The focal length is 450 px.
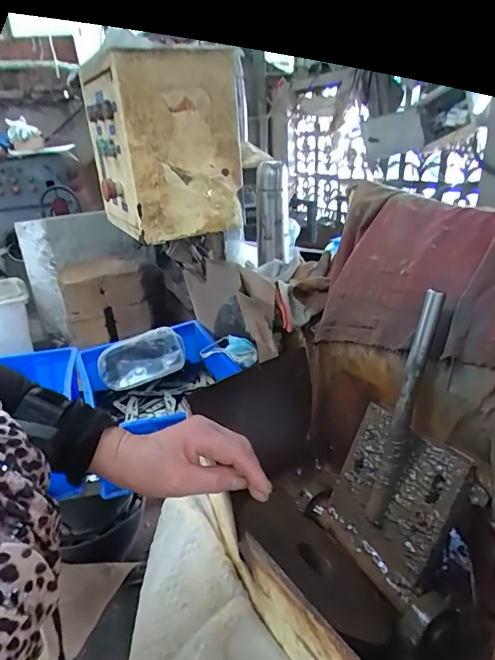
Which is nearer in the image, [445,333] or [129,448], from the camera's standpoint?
[129,448]

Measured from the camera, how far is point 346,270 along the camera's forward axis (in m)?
0.646

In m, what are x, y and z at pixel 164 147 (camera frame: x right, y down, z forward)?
(-0.134, -0.296, 0.725)

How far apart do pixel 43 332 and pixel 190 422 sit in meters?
2.499

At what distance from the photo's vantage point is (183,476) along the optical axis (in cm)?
37.1

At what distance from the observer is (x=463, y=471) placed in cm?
46.6

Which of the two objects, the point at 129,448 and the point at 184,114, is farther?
the point at 184,114

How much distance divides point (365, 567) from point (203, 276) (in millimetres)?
617

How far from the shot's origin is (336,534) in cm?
58.0

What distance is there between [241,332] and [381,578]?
0.509m

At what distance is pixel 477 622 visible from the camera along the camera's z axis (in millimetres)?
516

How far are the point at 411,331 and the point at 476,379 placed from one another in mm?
98

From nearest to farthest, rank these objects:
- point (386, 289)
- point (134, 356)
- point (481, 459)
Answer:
point (481, 459)
point (386, 289)
point (134, 356)

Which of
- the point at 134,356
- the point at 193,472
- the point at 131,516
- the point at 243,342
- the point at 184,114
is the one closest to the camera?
the point at 193,472

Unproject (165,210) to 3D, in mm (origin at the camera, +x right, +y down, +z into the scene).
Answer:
(-139, -201, 755)

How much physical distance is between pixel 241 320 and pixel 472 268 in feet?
1.583

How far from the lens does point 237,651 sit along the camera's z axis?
443 mm

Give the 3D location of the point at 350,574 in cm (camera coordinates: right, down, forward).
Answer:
(12.5, 29.7, 54.4)

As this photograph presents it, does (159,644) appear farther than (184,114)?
No

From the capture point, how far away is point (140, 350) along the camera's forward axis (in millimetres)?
1026

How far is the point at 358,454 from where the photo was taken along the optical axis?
1.907 ft

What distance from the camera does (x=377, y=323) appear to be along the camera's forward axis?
1.857 feet

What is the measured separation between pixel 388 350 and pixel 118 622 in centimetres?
109.5
